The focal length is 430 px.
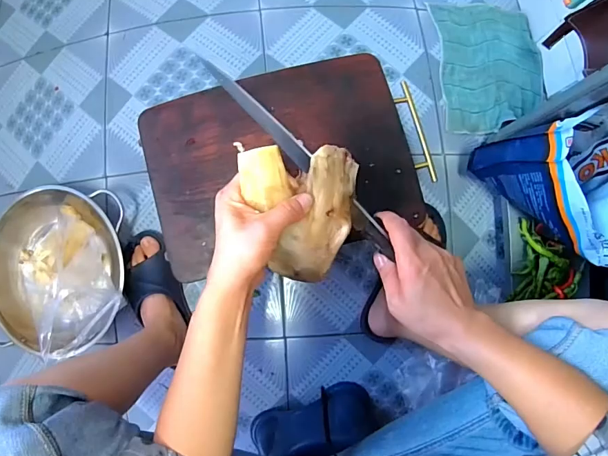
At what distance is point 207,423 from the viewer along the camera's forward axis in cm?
35.4

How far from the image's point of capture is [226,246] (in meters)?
0.37

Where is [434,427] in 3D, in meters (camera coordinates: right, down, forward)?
(0.152, 0.215, 0.423)

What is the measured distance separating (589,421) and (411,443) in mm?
219

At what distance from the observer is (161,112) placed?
56.4 cm

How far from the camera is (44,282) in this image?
630mm

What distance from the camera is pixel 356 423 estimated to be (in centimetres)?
62.0

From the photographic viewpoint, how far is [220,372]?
0.37 m

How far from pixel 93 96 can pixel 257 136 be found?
0.40m

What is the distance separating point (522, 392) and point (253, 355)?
0.50 m

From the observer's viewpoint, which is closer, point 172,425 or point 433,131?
point 172,425

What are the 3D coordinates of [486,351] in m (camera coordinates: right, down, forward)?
(0.164, 0.103, 0.340)

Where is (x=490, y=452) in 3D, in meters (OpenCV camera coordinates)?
(0.204, 0.222, 0.368)

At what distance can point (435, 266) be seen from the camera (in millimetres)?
374

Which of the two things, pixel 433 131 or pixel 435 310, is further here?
pixel 433 131

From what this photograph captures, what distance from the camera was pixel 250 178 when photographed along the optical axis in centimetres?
37.6

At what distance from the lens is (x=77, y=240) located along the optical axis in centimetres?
67.4

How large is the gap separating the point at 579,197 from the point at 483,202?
290 millimetres

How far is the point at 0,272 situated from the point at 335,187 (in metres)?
0.65

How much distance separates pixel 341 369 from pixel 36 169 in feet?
2.28
